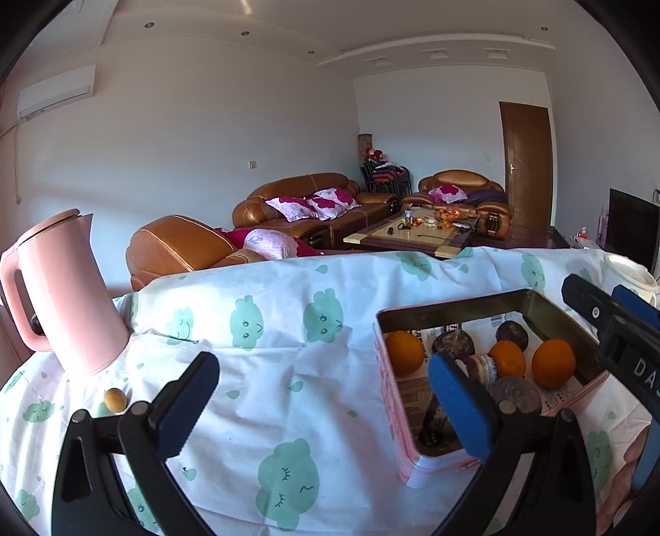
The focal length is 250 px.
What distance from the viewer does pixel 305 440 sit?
0.158 m

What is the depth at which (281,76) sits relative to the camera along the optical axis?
250.6 cm

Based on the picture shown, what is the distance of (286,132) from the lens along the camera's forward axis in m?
2.841

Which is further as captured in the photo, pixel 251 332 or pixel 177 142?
pixel 177 142

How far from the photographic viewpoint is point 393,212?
334.8cm

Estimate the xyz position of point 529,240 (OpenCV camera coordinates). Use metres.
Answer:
(2.913, -0.586, 2.637)

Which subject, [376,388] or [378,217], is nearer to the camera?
[376,388]

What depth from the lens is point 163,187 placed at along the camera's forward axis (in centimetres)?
185.4

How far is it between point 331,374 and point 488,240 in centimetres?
328.0

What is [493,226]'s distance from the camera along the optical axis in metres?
2.570

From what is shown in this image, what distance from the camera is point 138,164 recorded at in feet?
5.224

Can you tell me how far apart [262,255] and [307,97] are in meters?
3.031

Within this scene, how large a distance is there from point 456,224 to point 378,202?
5.490ft

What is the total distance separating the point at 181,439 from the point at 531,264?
15.01 inches

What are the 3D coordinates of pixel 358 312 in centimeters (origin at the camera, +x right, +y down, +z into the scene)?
(3.8, 3.3, 27.1)

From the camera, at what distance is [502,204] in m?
2.543

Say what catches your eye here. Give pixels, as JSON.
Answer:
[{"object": "small yellow-brown fruit", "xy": [115, 399]}]

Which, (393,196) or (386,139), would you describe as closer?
(393,196)
